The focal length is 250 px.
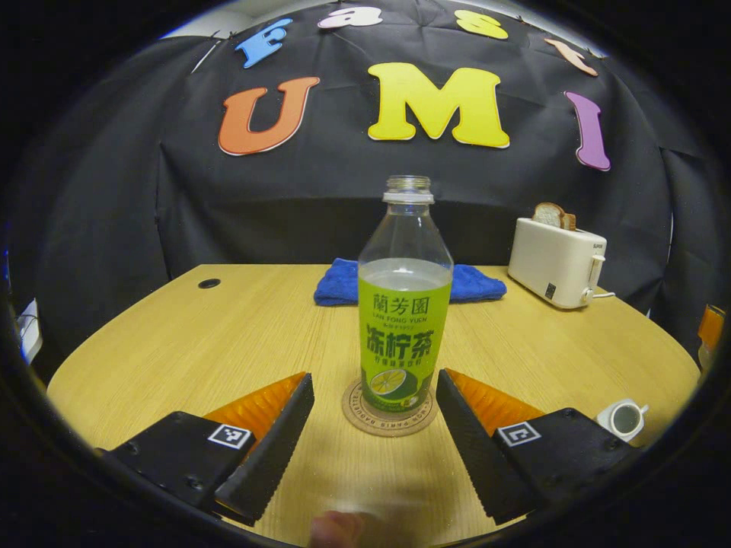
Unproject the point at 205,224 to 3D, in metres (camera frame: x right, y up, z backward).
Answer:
(-0.376, 0.134, -0.465)

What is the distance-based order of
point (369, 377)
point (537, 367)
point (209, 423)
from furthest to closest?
point (537, 367)
point (369, 377)
point (209, 423)

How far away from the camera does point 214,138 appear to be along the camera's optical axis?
0.393 m

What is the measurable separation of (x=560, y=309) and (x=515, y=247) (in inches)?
5.91

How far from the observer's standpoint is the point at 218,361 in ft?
0.625

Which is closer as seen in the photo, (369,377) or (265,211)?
(369,377)

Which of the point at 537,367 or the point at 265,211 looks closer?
the point at 537,367

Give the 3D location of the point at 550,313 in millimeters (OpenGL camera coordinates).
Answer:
(267, -64, -267)

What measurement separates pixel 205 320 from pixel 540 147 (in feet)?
2.226

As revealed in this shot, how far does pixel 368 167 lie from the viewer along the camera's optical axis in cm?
40.4

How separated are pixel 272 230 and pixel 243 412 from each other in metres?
0.433

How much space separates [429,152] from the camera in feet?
1.256

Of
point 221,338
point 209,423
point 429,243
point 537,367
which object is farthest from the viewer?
point 221,338

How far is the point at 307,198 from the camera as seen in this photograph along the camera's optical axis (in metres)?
0.429

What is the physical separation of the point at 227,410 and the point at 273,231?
1.411 ft

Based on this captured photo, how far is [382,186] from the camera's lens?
41.2 centimetres

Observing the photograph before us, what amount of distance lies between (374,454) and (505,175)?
0.511 metres

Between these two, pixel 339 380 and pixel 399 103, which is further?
pixel 399 103

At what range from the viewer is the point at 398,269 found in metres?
0.115

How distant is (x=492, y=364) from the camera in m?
0.187

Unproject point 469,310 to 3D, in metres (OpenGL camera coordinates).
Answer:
(0.134, -0.054, -0.286)

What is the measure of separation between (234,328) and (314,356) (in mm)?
112

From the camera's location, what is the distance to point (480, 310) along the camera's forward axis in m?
0.284
